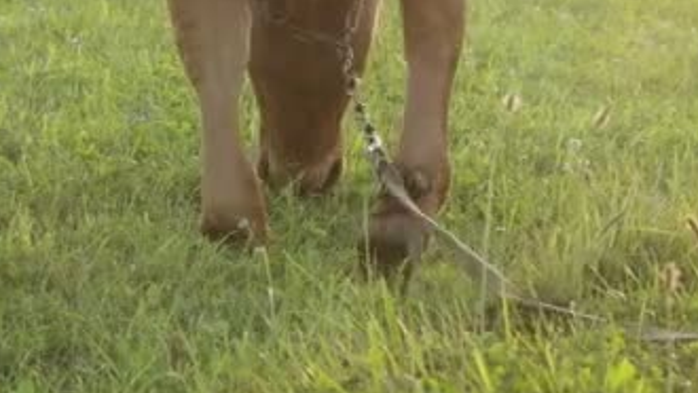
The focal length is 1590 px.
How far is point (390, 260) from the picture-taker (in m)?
3.66

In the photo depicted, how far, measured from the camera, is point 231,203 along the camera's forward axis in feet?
13.7

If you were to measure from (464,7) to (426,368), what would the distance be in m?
1.59

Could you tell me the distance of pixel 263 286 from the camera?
3.65 metres

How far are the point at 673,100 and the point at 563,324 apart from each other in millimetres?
3217

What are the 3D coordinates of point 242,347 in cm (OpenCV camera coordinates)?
(-18, 26, 277)

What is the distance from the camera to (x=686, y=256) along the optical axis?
3.03 metres

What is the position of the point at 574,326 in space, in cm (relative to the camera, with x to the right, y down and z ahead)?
(37, 21, 263)

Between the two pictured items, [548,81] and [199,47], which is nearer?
[199,47]

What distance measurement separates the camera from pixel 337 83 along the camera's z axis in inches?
174

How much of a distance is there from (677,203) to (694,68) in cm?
320

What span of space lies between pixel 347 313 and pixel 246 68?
167cm

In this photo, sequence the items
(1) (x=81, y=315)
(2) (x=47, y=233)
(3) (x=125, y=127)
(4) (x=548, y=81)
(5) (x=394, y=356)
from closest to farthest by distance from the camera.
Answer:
1. (5) (x=394, y=356)
2. (1) (x=81, y=315)
3. (2) (x=47, y=233)
4. (3) (x=125, y=127)
5. (4) (x=548, y=81)

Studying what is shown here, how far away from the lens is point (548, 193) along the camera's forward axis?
14.2 feet

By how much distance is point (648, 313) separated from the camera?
2.69 metres

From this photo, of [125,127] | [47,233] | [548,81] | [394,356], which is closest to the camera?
[394,356]

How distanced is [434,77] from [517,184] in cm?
71

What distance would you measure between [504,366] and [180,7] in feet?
7.47

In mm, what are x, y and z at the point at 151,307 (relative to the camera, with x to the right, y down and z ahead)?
(-423, 237, 3429)

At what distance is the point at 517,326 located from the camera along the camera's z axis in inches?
109

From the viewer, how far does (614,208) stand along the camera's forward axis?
3458mm

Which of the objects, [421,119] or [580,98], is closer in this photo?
[421,119]

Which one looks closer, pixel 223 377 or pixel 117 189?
pixel 223 377
